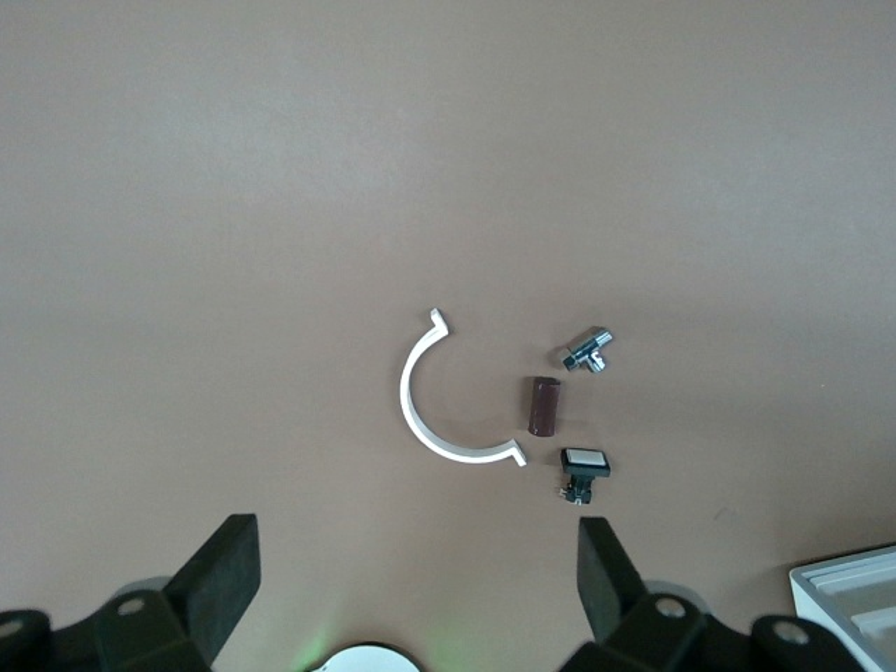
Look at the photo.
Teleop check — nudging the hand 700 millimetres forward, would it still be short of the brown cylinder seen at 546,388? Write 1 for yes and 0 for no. 0
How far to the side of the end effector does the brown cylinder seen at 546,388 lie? Right by 4 inches
